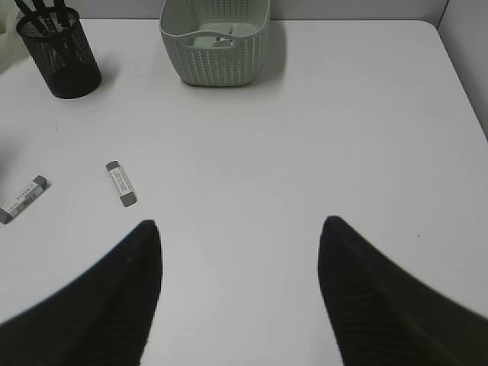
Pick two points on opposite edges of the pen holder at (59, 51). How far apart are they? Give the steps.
Real size ≈ 7.3 cm
Edges: (35, 62), (88, 43)
Size in the image = √((88 − 35)² + (62 − 43)²) = 56 px
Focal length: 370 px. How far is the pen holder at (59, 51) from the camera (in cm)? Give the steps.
Distance = focal length × real size / size in the image = 370 × 7.3 / 56 = 48.2 cm
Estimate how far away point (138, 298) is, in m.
0.10
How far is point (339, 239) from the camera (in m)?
0.10
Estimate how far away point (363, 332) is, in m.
0.09
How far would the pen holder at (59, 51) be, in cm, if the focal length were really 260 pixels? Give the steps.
Distance = focal length × real size / size in the image = 260 × 7.3 / 56 = 33.9 cm
